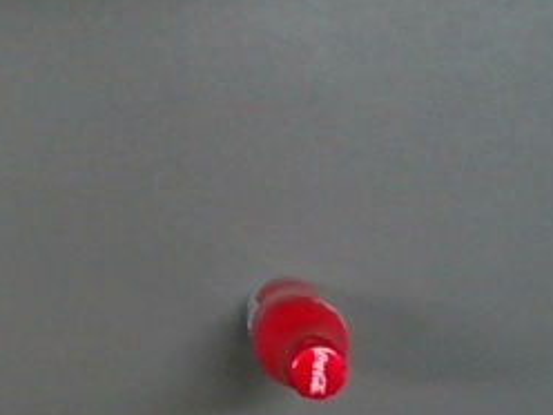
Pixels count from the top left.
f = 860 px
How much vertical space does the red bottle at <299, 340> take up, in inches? 6.1
